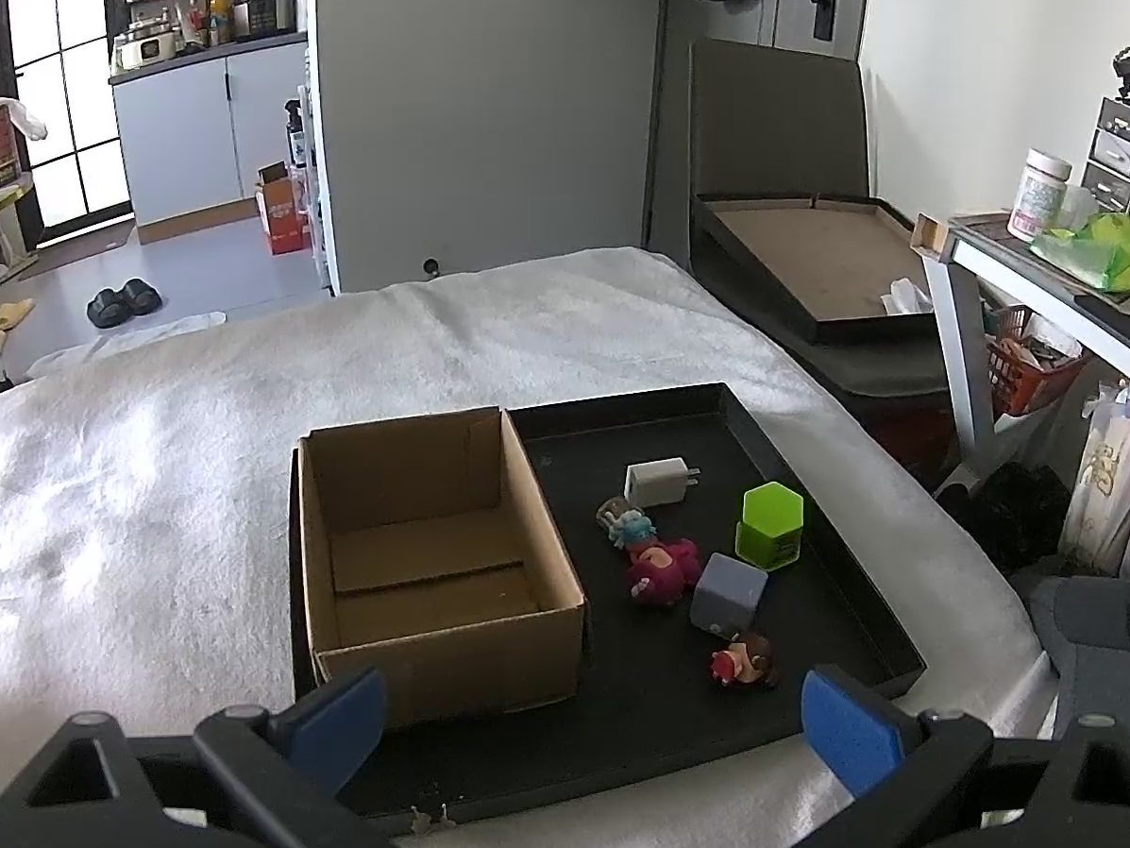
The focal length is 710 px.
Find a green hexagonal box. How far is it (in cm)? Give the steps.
Pixel: (769, 524)
Opposite edges: (738, 522), (802, 530)
Size in pixels = √((802 - 738)² + (530 - 522)²) = 64 px
Actual size ≈ 4.7 cm
Depth = focal length · actual size / size in pixels = 710 · 4.7 / 64 = 52.1 cm
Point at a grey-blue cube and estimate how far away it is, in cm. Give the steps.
Pixel: (729, 595)
Opposite edges: (714, 635), (742, 562)
Size in pixels = √((742 - 714)² + (635 - 562)²) = 78 px
Actual size ≈ 5.3 cm
Depth = focal length · actual size / size in pixels = 710 · 5.3 / 78 = 48.2 cm
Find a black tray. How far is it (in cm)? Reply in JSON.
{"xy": [841, 561], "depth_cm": 50.9}
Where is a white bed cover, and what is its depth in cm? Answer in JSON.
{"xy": [85, 491], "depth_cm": 55.9}
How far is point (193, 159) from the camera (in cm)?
218.2
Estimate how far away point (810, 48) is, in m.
1.142
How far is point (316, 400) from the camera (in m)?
0.688
